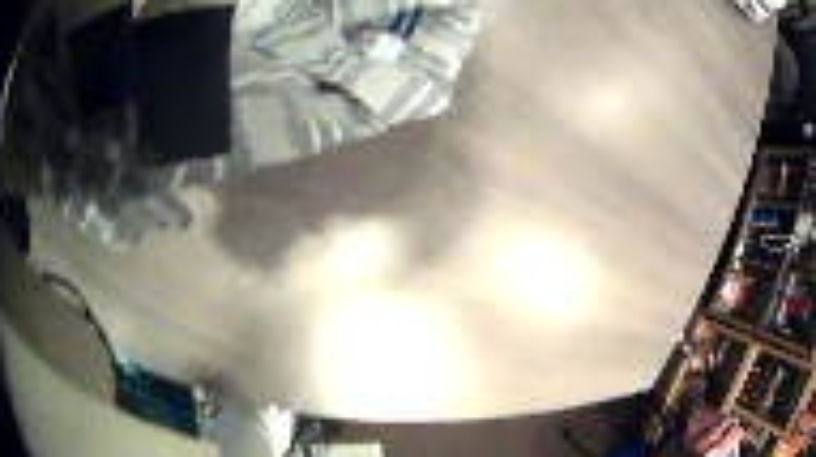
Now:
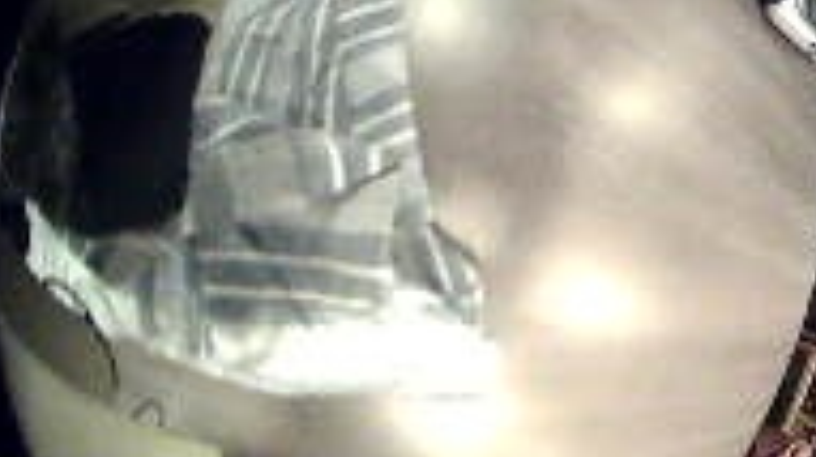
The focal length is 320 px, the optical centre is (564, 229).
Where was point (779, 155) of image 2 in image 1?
[706, 65]
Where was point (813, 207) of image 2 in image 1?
[739, 126]
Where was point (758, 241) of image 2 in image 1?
[682, 117]
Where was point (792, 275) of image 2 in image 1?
[716, 171]
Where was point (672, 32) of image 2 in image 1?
out of view
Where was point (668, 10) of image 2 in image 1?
out of view
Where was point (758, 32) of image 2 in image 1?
out of view
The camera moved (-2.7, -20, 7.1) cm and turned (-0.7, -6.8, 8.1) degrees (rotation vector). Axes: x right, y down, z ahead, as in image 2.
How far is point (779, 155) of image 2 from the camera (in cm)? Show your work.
Match in image 1: (706, 65)
Lens distortion: too large to triangulate
Depth by eye ≈ 33.3 cm
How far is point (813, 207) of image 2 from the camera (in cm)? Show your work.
Match in image 1: (739, 126)
Lens distortion: too large to triangulate
Depth by eye ≈ 39.3 cm
